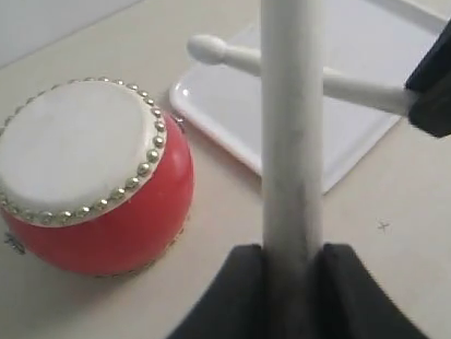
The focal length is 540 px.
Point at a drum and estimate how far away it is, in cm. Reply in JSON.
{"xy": [90, 167], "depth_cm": 35.7}
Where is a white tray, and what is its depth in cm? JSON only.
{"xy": [381, 34], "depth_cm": 56.0}
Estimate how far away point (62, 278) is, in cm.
42.6
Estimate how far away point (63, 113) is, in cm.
38.7
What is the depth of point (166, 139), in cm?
38.5
